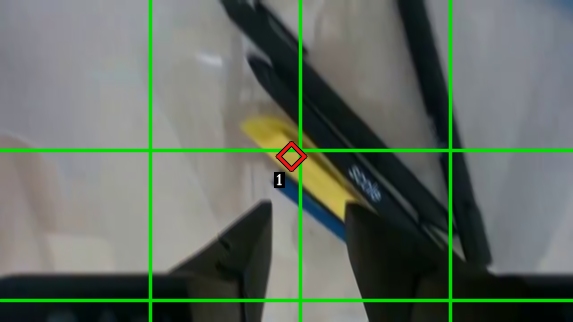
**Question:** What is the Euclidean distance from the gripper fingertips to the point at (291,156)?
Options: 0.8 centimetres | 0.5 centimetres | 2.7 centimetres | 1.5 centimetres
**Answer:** 2.7 centimetres

